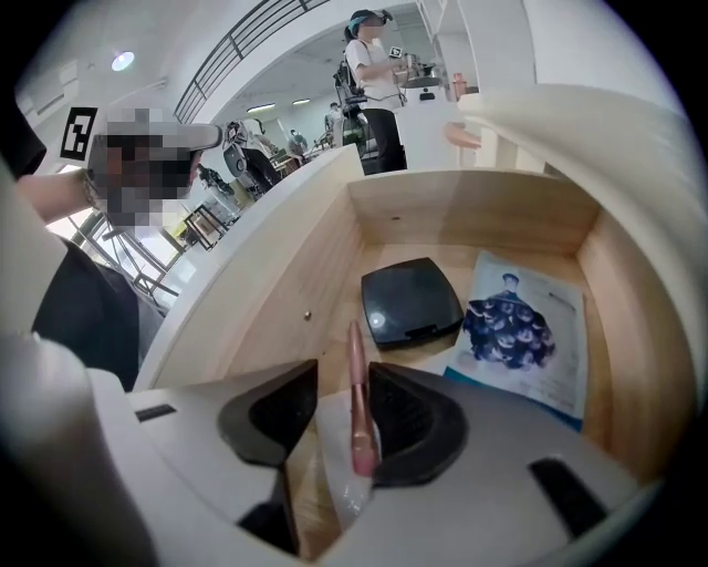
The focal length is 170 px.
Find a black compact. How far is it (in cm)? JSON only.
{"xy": [412, 302], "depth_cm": 11.5}
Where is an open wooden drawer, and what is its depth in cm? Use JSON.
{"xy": [465, 212], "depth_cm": 12.2}
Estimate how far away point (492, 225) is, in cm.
11.8
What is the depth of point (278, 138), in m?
2.278
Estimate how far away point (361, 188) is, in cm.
14.3
